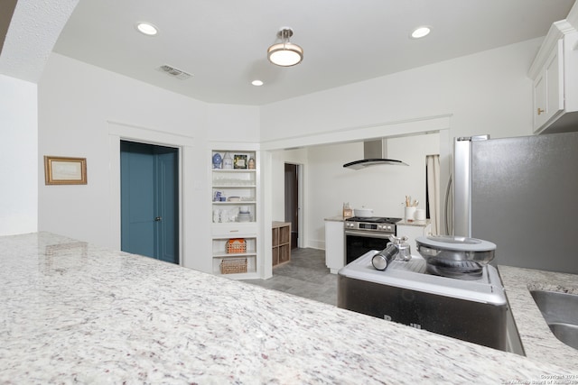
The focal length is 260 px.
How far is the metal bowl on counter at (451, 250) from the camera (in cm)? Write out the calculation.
Opposite edges: (416, 245), (495, 251)
Physical size ≈ 35.5 cm
Apparent size = √((495 − 416)² + (251 − 245)²) = 79 px
Distance = focal length × physical size / apparent size = 260 × 35.5 / 79 = 116.8 cm
